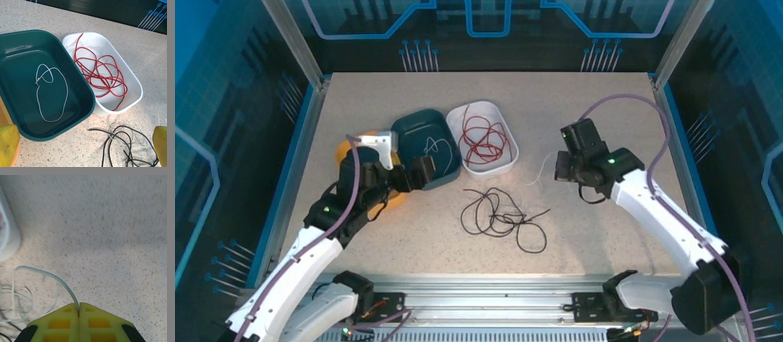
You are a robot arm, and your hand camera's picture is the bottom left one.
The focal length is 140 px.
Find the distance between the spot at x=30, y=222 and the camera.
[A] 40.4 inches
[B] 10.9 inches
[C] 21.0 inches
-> B
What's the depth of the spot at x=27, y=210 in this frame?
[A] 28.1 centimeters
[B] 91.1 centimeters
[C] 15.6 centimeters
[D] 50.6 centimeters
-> A
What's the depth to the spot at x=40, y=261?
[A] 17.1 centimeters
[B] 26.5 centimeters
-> B
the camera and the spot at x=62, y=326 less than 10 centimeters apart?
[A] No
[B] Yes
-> B
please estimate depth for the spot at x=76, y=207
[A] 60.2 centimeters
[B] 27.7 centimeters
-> B
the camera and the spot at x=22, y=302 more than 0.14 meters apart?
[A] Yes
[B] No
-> A
